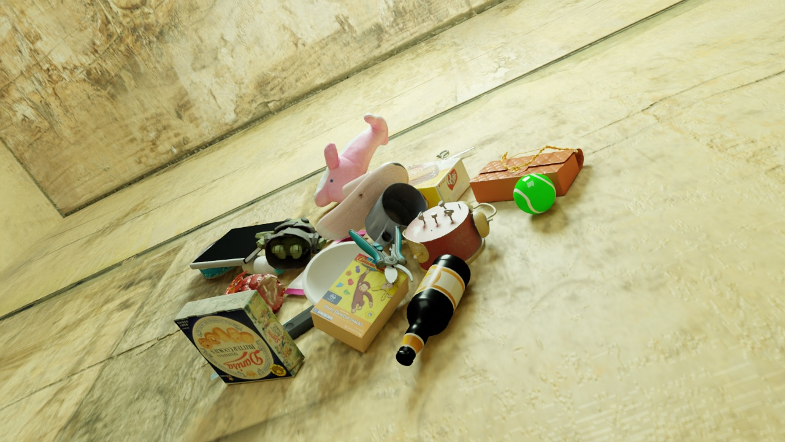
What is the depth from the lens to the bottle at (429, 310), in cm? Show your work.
Edge pixels: (459, 258), (400, 364)
Real span across the view ≈ 16.4 cm
Span in the image = √((459 - 400)² + (364 - 258)²) = 121 px
Focal length ≈ 560 px
Distance from the camera = focal length × real span / span in the image = 560 × 16.4 / 121 = 75.9 cm
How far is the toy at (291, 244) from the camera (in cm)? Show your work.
Edge pixels: (269, 264), (324, 238)
Real span across the view ≈ 12.5 cm
Span in the image = √((324 - 269)² + (264 - 238)²) = 61 px
Distance from the camera = focal length × real span / span in the image = 560 × 12.5 / 61 = 114.8 cm
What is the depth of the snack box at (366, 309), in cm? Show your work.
Edge pixels: (400, 270), (346, 344)
Real span across the view ≈ 13.6 cm
Span in the image = √((400 - 346)² + (344 - 270)²) = 92 px
Distance from the camera = focal length × real span / span in the image = 560 × 13.6 / 92 = 82.8 cm
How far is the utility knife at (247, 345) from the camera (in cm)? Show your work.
Edge pixels: (200, 328), (287, 374)
Real span across the view ≈ 16.2 cm
Span in the image = √((287 - 200)² + (374 - 328)²) = 98 px
Distance from the camera = focal length × real span / span in the image = 560 × 16.2 / 98 = 92.6 cm
